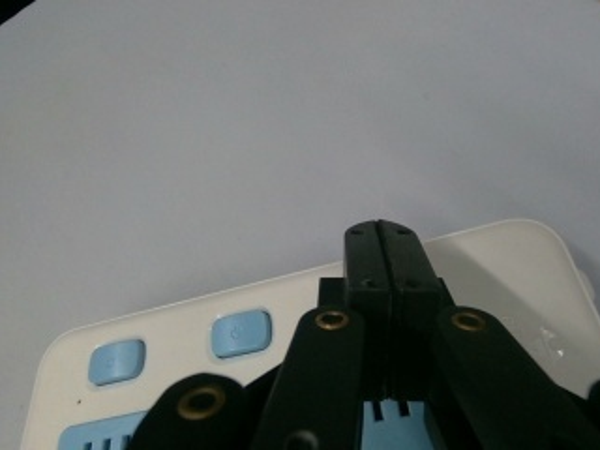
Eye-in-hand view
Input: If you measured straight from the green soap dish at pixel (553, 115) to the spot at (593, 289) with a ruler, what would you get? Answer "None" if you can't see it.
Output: None
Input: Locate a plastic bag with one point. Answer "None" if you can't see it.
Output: None
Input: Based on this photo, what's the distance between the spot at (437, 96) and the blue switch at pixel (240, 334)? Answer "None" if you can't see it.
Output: 12.4 cm
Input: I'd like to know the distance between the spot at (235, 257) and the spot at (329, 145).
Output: 6.2 cm
